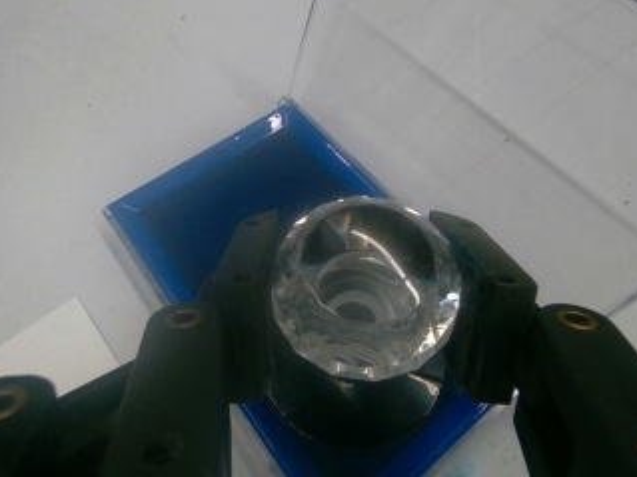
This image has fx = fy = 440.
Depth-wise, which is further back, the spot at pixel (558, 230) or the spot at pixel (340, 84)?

The spot at pixel (340, 84)

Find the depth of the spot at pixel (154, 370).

6.0 cm

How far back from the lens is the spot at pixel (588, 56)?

21.8 cm

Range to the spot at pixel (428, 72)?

21.3 cm

